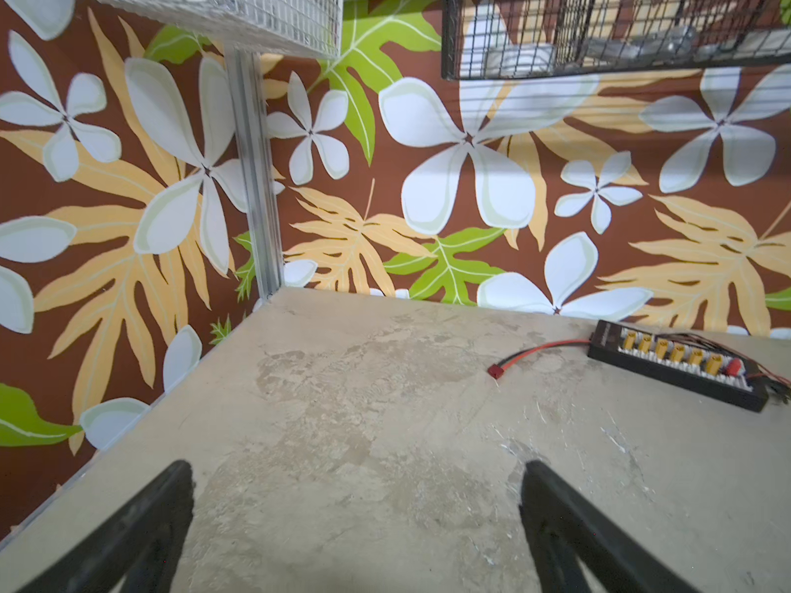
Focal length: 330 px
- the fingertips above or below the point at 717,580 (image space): above
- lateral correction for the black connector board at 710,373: right
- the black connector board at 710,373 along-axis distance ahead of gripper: 204 millimetres
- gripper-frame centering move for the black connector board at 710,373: right by 359 millimetres / down by 132 millimetres
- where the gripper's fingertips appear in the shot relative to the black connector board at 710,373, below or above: below
